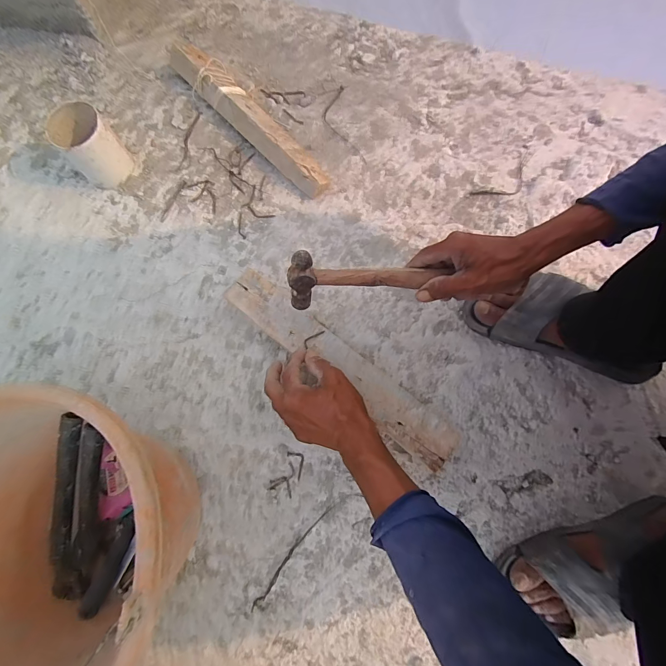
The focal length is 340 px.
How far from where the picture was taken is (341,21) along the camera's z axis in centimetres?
62.7

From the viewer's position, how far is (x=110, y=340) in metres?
0.479

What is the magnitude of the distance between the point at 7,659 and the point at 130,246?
1.590ft

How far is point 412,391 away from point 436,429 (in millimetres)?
67

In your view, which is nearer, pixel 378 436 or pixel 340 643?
pixel 378 436

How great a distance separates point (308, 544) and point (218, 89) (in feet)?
2.242

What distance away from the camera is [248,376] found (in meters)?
0.472

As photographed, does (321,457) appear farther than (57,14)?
No

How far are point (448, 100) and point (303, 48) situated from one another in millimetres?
281

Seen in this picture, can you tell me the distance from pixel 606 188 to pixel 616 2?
1161 millimetres

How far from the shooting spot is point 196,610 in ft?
1.336

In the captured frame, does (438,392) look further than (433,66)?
No

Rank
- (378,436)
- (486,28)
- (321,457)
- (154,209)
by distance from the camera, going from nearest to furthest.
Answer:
(378,436) → (321,457) → (154,209) → (486,28)

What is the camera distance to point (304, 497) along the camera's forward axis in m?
0.437

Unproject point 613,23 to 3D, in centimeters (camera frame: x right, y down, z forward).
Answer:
(84.6, -93.2, 101.8)

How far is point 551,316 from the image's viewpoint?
0.435 metres

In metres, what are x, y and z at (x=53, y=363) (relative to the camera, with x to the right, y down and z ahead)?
(-0.395, 0.043, 0.477)

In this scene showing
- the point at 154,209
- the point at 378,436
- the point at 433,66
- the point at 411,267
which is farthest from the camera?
the point at 433,66

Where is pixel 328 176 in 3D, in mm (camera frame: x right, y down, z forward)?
(-7, -256, 552)

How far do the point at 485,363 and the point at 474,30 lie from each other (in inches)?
43.53

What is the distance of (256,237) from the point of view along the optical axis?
52.3cm

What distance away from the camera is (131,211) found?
52.8 cm

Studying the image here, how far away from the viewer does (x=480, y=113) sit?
23.25 inches
